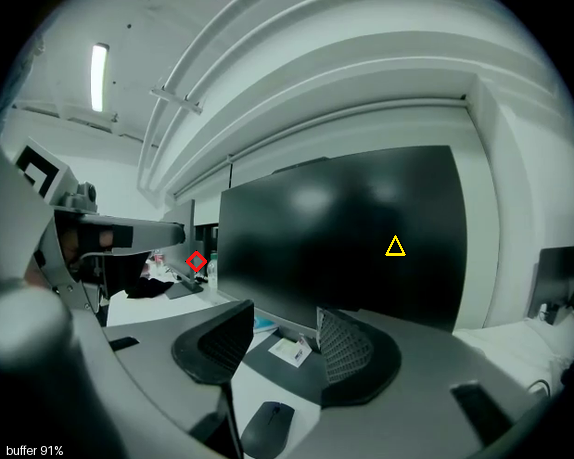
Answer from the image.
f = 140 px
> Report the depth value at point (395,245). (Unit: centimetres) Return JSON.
{"value_cm": 16.1}
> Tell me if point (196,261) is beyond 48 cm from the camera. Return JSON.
{"value": true}
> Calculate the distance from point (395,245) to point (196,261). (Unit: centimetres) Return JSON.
{"value_cm": 103.4}
